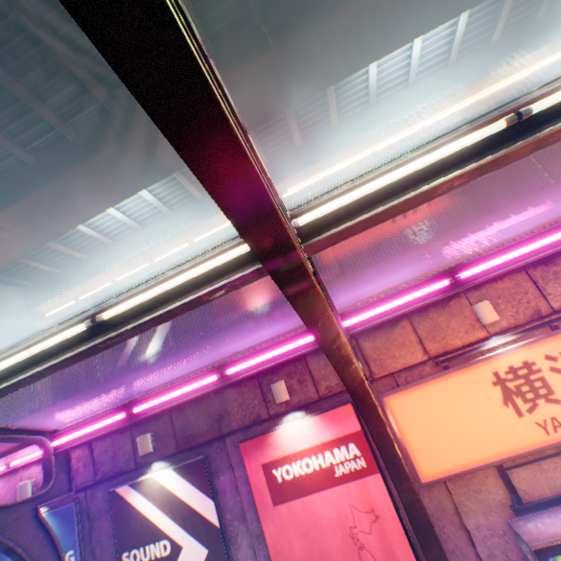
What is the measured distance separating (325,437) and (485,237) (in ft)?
17.8

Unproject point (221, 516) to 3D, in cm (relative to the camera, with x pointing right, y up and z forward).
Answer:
(-130, -510, 655)

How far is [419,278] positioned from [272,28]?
833 centimetres

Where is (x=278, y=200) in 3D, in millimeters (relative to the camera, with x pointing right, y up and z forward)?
(-24, 770, 2978)

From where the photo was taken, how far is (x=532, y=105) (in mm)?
2851

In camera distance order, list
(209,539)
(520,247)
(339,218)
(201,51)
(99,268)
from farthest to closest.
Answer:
(99,268) > (209,539) > (520,247) > (339,218) > (201,51)

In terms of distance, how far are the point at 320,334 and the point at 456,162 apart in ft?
7.30

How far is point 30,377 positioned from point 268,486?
4929 mm

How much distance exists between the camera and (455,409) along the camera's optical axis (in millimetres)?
5736

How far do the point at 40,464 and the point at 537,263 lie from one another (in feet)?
42.1

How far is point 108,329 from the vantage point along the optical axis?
377 centimetres

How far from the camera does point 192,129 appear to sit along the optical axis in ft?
4.40

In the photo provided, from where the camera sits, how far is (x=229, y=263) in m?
3.56

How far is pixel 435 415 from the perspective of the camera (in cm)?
579

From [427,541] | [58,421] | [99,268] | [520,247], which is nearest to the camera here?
[427,541]

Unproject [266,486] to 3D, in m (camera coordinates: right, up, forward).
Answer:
(-0.31, -4.30, 6.35)

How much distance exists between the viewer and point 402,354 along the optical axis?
6.44 m

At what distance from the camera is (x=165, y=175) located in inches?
447

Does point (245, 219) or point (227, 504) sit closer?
point (245, 219)

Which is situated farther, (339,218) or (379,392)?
(379,392)

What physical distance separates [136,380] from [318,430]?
16.1 ft

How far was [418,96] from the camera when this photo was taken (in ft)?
43.6

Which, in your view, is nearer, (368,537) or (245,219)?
(245,219)
